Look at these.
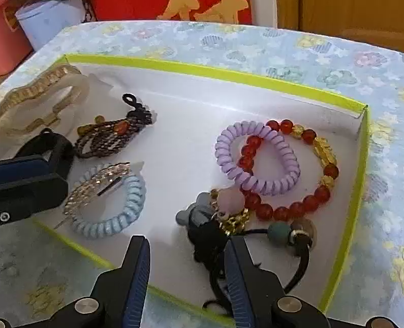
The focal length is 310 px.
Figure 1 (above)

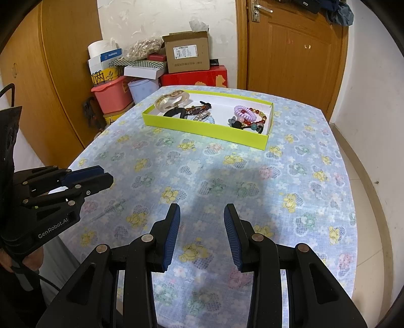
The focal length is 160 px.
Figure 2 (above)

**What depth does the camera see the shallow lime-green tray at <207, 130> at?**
0.28 meters

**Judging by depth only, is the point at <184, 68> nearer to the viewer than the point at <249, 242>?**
No

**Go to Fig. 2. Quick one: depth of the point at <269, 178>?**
0.22 meters

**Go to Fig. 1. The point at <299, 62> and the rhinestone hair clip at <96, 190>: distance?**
0.21 meters

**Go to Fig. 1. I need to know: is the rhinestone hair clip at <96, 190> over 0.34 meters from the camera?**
No

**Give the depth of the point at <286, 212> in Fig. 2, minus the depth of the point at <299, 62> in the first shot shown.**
-0.09 meters

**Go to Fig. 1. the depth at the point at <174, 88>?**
0.25 meters

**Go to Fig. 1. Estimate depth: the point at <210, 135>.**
0.22 meters

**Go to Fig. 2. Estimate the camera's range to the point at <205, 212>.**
0.19 meters

